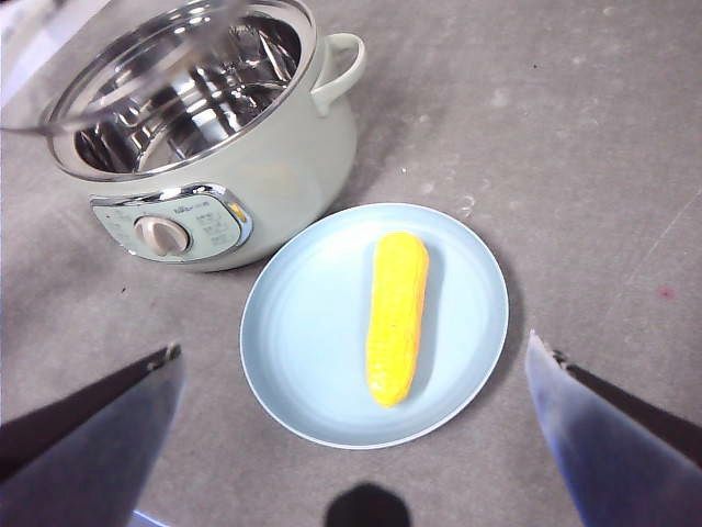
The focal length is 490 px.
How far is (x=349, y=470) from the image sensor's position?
1.064 feet

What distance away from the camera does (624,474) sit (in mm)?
87

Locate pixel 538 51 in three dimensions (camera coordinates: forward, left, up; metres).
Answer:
(0.520, -0.186, 0.220)

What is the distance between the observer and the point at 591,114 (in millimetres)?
450

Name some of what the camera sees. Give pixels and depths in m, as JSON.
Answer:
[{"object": "corn", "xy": [397, 316], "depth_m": 0.337}, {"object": "plate", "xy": [308, 331], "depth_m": 0.388}]

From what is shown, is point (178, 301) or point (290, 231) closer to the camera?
point (290, 231)

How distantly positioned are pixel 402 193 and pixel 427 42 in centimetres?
23.4

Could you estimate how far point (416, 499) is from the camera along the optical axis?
12.01 inches

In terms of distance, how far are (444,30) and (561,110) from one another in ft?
0.661

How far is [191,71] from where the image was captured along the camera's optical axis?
1.618ft

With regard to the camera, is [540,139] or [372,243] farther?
[540,139]

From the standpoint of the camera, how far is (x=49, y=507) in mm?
74

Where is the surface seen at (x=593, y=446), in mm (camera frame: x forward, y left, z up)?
(96, -45, -36)

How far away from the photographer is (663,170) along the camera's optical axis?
396 mm

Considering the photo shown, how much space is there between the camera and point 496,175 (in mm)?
439

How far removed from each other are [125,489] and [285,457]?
26.2cm

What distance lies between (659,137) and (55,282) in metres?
0.576

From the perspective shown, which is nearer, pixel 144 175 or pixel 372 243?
pixel 144 175
